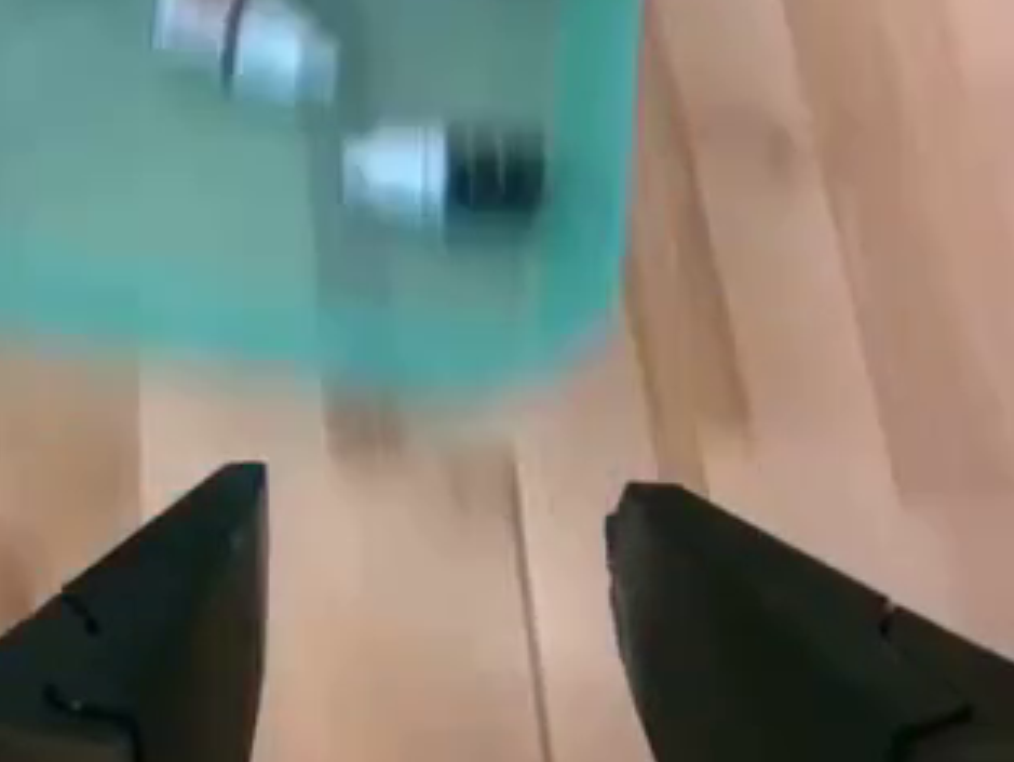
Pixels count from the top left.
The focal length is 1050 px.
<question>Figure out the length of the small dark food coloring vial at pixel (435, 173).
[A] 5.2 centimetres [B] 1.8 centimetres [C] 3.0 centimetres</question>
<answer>[A]</answer>
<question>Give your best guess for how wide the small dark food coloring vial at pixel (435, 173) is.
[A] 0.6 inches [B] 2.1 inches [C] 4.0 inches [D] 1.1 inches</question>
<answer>[D]</answer>
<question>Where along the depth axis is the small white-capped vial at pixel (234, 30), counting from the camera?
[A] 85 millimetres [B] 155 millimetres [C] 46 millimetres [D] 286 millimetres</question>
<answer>[D]</answer>
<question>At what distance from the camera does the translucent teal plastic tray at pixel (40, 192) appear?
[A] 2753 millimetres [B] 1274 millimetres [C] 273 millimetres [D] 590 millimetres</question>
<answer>[C]</answer>
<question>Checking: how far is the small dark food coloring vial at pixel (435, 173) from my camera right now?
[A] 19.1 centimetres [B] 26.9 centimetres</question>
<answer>[B]</answer>
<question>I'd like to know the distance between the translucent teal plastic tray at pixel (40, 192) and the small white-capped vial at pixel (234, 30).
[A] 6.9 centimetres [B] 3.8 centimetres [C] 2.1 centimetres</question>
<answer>[A]</answer>
